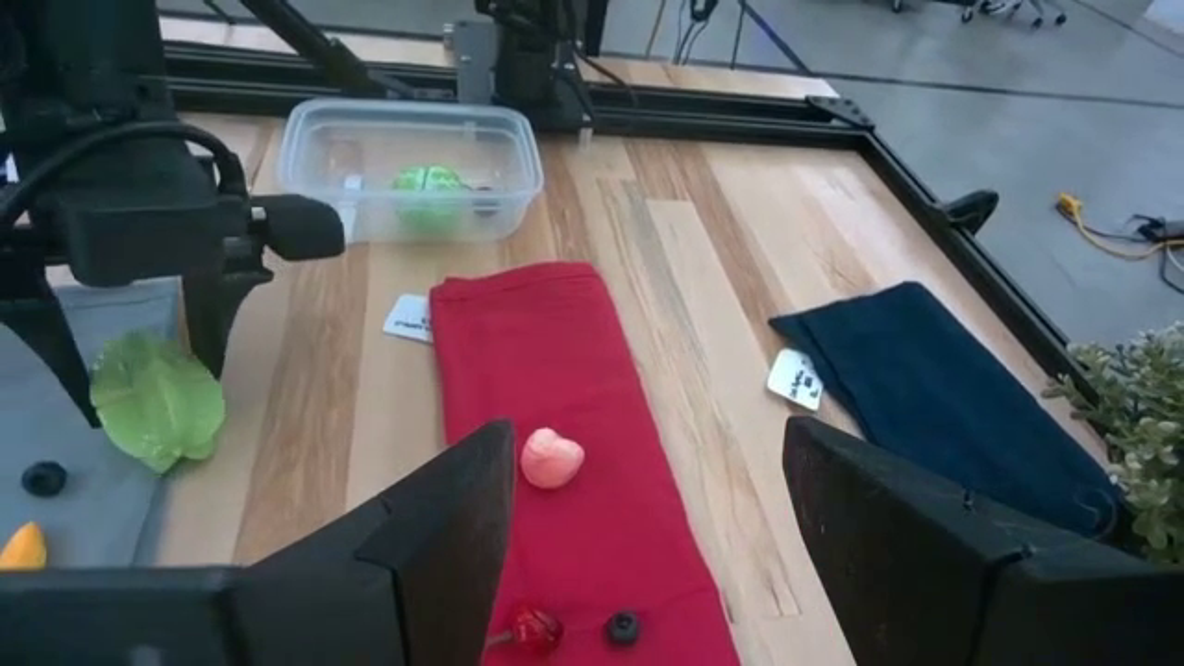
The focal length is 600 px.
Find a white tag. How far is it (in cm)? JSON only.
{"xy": [796, 382], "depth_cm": 40.0}
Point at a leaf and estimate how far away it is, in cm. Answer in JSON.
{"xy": [158, 400], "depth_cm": 27.8}
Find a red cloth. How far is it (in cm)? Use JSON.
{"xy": [531, 348], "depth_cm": 37.1}
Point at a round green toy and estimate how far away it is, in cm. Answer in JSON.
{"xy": [430, 219], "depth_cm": 41.5}
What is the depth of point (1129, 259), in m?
2.35
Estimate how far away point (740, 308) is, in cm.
44.6
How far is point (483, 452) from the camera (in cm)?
8.9
